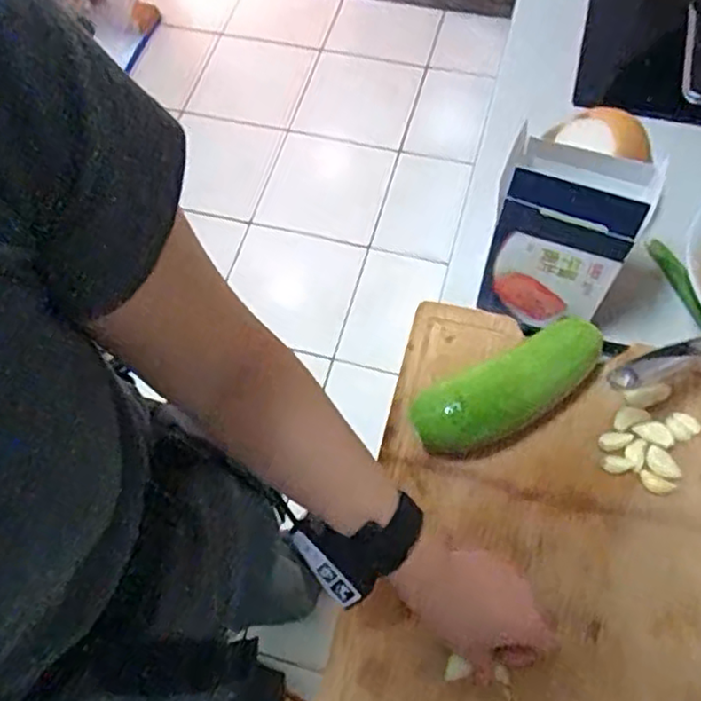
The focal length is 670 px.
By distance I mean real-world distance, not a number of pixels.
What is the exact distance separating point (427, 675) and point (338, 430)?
23.3 centimetres

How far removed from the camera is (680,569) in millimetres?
549

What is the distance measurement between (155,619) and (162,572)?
28mm

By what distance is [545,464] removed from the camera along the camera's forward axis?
0.597 m

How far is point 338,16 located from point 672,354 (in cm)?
206.0

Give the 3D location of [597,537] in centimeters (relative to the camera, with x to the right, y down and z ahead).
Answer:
(21.0, 15.8, 56.7)

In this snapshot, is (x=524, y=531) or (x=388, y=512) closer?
(x=388, y=512)

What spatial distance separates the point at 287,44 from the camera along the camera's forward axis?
2270 millimetres

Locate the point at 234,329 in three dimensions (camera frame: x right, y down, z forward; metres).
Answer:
(-0.068, -0.012, 0.392)

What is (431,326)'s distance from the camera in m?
0.660

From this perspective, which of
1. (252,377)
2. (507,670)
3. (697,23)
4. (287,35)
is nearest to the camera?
(252,377)

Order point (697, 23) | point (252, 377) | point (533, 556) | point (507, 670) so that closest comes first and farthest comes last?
point (252, 377)
point (507, 670)
point (533, 556)
point (697, 23)

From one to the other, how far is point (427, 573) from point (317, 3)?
2223mm

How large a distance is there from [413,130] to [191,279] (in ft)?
6.773

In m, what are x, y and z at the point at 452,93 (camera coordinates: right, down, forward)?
(0.333, -0.834, 2.170)

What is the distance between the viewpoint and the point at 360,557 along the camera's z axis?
1.547ft

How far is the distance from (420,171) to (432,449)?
157.7 centimetres

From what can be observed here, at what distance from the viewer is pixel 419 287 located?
5.577 feet

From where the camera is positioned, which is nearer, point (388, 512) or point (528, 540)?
point (388, 512)

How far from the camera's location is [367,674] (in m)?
0.520

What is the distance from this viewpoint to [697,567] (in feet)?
1.796

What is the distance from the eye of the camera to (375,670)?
1.712 feet

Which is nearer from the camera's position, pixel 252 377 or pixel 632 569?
pixel 252 377
